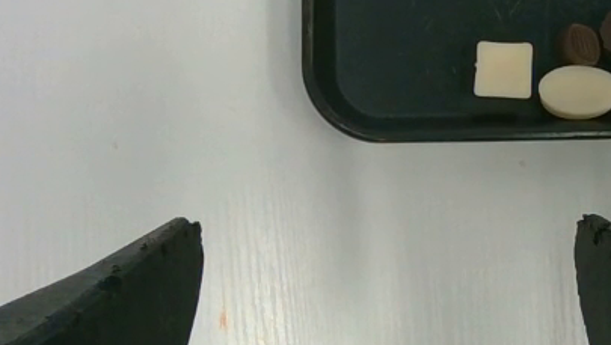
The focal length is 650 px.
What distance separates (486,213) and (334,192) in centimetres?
7.7

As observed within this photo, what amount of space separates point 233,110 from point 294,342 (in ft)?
0.39

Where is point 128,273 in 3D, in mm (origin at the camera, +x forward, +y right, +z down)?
(112, -28, 16)

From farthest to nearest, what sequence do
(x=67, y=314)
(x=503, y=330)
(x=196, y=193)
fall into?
1. (x=196, y=193)
2. (x=503, y=330)
3. (x=67, y=314)

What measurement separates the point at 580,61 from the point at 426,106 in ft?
0.26

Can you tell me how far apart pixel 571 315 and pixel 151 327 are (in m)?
0.25

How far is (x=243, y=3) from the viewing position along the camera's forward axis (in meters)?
0.34

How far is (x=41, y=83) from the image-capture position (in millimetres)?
352

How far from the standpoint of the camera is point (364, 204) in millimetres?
326

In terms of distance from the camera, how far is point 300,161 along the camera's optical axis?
0.33m

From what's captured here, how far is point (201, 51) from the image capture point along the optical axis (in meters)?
0.34

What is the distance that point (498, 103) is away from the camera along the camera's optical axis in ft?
1.05

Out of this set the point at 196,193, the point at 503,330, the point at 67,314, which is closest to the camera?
the point at 67,314

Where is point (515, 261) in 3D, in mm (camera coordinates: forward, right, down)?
(315, 104, 44)

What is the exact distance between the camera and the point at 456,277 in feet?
1.04

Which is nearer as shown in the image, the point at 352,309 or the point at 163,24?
the point at 352,309

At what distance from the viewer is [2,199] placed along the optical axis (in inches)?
13.77

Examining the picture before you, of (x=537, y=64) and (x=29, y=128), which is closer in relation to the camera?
(x=537, y=64)

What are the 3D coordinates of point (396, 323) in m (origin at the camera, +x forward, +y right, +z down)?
(0.320, 0.045, 0.074)

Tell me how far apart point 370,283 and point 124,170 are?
0.14 m

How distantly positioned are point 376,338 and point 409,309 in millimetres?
21

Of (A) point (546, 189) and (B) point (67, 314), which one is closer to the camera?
(B) point (67, 314)

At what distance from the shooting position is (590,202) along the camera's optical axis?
0.31 meters
